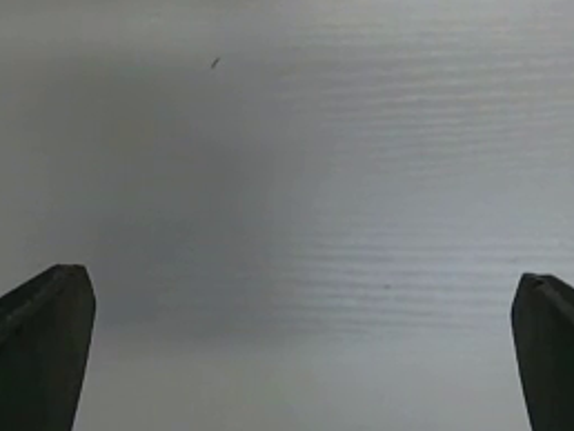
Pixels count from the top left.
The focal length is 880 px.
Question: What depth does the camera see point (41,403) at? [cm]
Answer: Its depth is about 12.4 cm.

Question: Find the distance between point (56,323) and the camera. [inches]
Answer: Maybe 5.2 in.

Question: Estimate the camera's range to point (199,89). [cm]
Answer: Roughly 26.5 cm from the viewpoint.

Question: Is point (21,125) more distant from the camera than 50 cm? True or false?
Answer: false

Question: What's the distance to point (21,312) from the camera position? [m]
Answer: About 0.121 m.

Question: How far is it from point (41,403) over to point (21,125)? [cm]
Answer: Just about 15.9 cm.

